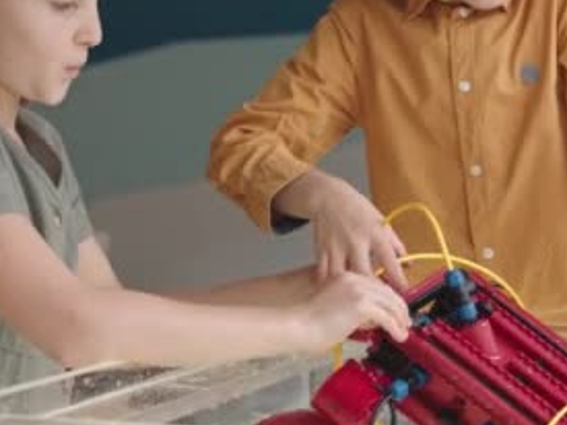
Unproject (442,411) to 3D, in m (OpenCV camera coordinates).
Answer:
(0.13, 0.16, 1.22)

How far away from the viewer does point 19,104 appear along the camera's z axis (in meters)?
1.60

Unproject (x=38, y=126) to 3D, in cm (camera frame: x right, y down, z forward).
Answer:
(-27, -9, 163)

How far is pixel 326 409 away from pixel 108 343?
7.3 inches

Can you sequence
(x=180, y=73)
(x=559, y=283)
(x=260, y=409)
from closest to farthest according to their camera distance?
1. (x=260, y=409)
2. (x=559, y=283)
3. (x=180, y=73)

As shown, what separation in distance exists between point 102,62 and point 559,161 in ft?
9.01

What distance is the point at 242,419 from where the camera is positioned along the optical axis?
1.23 m

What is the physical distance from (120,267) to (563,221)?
2708 millimetres

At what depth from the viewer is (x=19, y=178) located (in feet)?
4.76

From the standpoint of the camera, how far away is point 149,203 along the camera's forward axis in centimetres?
419

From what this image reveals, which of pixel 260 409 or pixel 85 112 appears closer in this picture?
pixel 260 409

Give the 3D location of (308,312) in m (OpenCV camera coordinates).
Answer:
(0.02, 0.08, 1.23)

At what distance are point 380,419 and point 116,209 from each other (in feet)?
10.00

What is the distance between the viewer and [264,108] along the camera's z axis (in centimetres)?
169

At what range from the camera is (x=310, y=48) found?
173cm

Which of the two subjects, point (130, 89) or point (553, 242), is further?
point (130, 89)

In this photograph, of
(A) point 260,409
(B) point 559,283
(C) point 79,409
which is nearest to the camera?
(C) point 79,409

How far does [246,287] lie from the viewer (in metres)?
1.64

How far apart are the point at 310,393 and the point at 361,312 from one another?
192 millimetres

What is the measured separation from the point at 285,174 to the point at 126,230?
8.83ft

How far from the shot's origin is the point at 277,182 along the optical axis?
61.5 inches

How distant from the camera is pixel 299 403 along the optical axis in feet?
4.36

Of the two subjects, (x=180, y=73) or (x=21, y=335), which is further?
(x=180, y=73)
